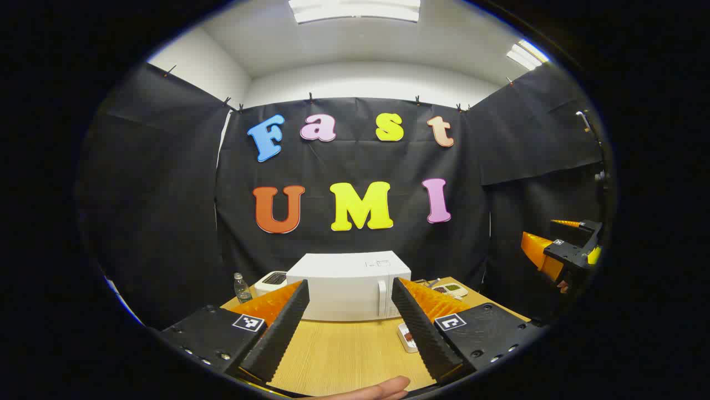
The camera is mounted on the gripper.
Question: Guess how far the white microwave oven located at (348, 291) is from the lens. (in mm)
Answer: 461 millimetres

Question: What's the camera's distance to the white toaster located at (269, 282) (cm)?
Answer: 53.2 centimetres

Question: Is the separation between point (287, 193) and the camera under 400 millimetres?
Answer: no

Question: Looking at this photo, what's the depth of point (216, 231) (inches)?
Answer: 30.2 inches

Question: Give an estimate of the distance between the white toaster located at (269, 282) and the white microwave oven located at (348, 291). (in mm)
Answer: 296 millimetres

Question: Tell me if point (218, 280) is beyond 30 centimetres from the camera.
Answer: yes

